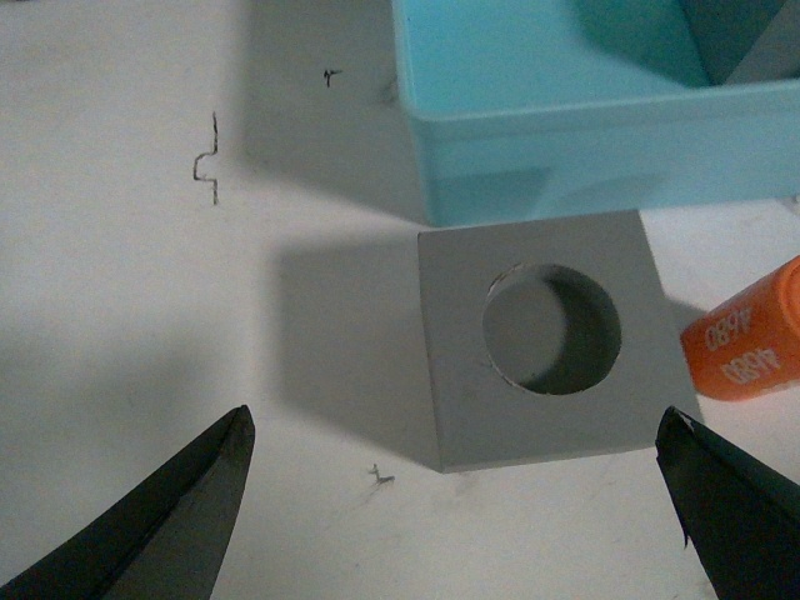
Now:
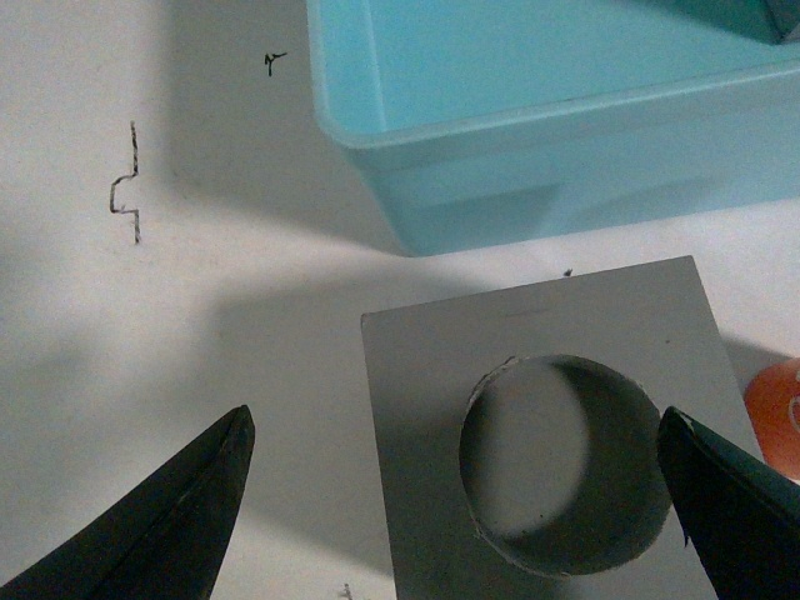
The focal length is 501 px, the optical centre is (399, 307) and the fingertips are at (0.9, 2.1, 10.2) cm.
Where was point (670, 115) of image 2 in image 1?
[638, 118]
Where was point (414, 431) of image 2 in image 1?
[453, 303]
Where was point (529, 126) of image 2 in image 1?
[539, 117]
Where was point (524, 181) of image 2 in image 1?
[528, 162]
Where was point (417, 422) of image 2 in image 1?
[455, 298]
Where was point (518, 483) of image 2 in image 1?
[518, 350]
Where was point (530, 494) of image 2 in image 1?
[526, 357]
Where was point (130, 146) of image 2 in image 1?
[212, 131]
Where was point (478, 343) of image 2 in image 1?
[496, 254]
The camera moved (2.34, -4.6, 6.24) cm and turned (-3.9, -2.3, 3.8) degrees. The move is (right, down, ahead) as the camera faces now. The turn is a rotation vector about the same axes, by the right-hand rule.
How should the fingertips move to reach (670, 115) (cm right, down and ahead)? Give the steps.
Match in image 1: (638, 118)
Lens distortion: small
Corrected for the turn = (638, 118) rotated by (3.9, 2.3, -3.8) degrees = (656, 57)
Shift in y = 57 - 115 = -58 px
Pixels from centre = 57 - 307 = -250 px
Depth = (focal length · move down - pixels from centre · move ahead) / shift = (501 · (-4.6) - (-250) · 6.24) / (-58) = (-2304.6 - (-1560)) / (-58) = -744.6 / (-58) = 12.8 cm
Right of the camera = (x - centre x) · depth / focal length = (670 - 399) · 12.8 / 501 = 6.9 cm
Down from the camera = (y - centre y) · depth / focal length = (115 - 307) · 12.8 / 501 = -4.9 cm
From the fingertips = (right, down, depth) - fingertips = (6.9, -4.9, 12.8) - (0.9, 2.1, 10.2) = (6.0, -7.0, 2.6) cm
Would the fingertips close on that exact spot? no
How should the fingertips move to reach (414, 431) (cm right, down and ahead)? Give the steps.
Match in image 1: (453, 303)
Lens distortion: small
Corrected for the turn = (453, 303) rotated by (3.9, 2.3, -3.8) degrees = (472, 264)
Shift in y = 264 - 431 = -167 px
Pixels from centre = 264 - 307 = -43 px
Depth = (focal length · move down - pixels from centre · move ahead) / shift = (501 · (-4.6) - (-43) · 6.24) / (-167) = (-2304.6 - (-268.32)) / (-167) = -2036.28 / (-167) = 12.2 cm
Right of the camera = (x - centre x) · depth / focal length = (414 - 399) · 12.2 / 501 = 0.4 cm
Down from the camera = (y - centre y) · depth / focal length = (431 - 307) · 12.2 / 501 = 3.0 cm
From the fingertips = (right, down, depth) - fingertips = (0.4, 3.0, 12.2) - (0.9, 2.1, 10.2) = (-0.5, 0.9, 2.0) cm
Would the fingertips close on that exact spot? no
